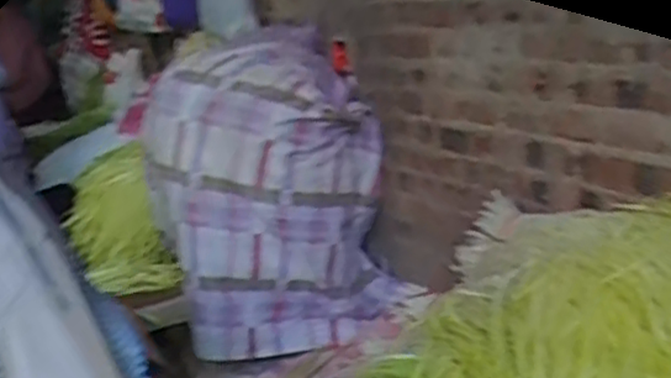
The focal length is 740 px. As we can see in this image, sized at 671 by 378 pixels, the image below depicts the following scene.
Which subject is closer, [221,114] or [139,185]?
[221,114]

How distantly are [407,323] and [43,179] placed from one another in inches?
65.39

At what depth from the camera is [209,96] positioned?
1.436m

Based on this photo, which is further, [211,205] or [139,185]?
[139,185]

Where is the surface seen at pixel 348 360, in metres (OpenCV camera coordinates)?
(0.025, 0.324, 1.405)

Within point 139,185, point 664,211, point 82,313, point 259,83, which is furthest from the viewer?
point 139,185

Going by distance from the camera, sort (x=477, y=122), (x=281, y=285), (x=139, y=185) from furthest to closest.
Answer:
(x=139, y=185), (x=281, y=285), (x=477, y=122)

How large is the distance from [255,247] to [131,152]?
29.68 inches

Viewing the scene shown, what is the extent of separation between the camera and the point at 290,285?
5.188 ft

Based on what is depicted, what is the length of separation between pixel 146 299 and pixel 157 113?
0.481 meters

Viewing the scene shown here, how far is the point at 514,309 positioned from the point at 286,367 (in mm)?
644

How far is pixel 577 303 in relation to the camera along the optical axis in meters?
0.939

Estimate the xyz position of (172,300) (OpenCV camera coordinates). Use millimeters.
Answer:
(-374, 256, 1699)

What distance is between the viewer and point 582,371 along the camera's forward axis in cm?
90.8

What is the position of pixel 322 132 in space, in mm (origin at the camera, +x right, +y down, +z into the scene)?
(-25, -109, 1447)

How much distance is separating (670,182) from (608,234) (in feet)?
0.375

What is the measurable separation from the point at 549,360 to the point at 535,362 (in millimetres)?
28

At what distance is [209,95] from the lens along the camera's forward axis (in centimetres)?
143.9

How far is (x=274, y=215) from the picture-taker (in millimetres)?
1482

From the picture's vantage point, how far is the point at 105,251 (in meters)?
1.970

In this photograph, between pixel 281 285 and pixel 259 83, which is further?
pixel 281 285

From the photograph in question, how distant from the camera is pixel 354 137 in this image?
5.190 ft

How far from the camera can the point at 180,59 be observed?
1612 millimetres
